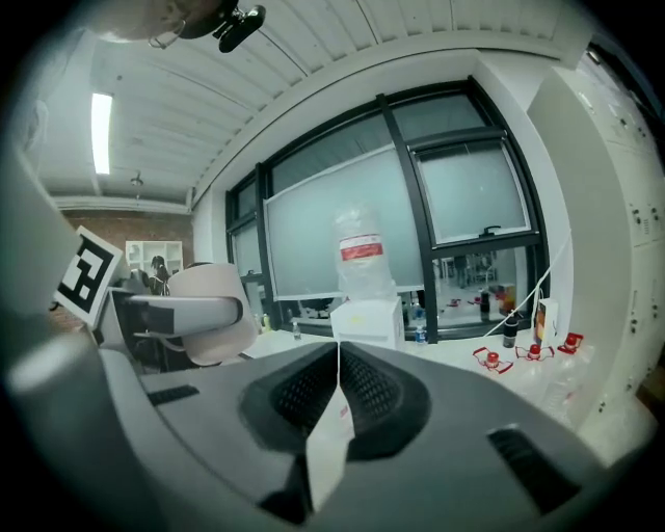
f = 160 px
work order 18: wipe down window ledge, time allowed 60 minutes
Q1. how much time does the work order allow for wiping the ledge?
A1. it allows 60 minutes.

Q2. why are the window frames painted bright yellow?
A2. they aren't yellow, the window frames are dark, close to black.

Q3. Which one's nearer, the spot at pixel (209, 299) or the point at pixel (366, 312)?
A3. spot at pixel (209, 299)

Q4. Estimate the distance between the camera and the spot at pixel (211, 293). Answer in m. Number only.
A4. 0.113

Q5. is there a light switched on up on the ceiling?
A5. yes, a long bright light is on up at the left.

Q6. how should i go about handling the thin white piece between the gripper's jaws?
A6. hold it with a light, even grip so it doesn't bend or crease.

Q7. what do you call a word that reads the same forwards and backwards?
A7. a palindrome

